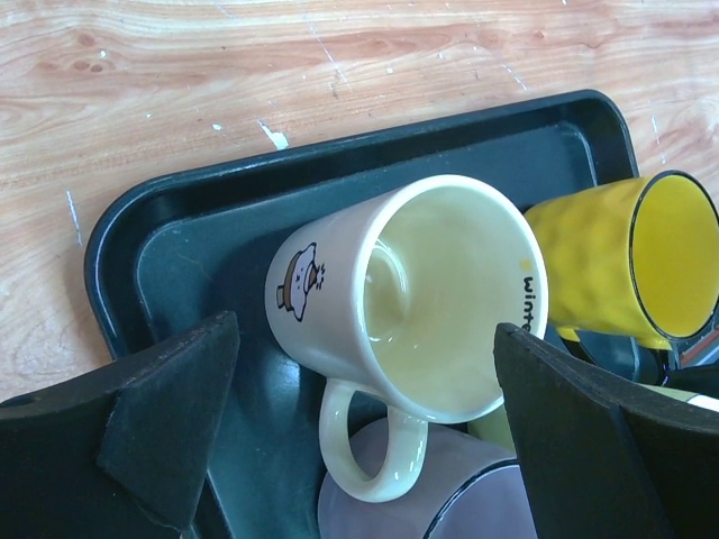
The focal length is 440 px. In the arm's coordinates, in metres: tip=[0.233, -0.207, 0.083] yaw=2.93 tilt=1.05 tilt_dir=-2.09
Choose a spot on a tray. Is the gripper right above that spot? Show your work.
Tray: at (181, 252)
Where the gripper would land: (296, 323)
Offset right in the picture ≈ -0.053 m
Offset up in the picture ≈ 0.029 m
Picture right, in the arm's axes = (cos(yaw), sin(yaw)) = (cos(2.93), sin(2.93)) = (-0.978, 0.210)
Picture up, in the arm's axes = (-sin(yaw), cos(yaw)) = (-0.210, -0.978)
Move = offset right * picture right + offset up * picture up = -0.053 * (-0.978, 0.210) + 0.029 * (-0.210, -0.978) = (0.046, -0.039) m
New position = tip + move = (0.233, -0.207) + (0.046, -0.039) = (0.279, -0.246) m
Distance to move = sqrt(0.046^2 + (-0.039)^2) = 0.060 m
Lined up (within 0.02 m)? 0.060 >= 0.02, so no
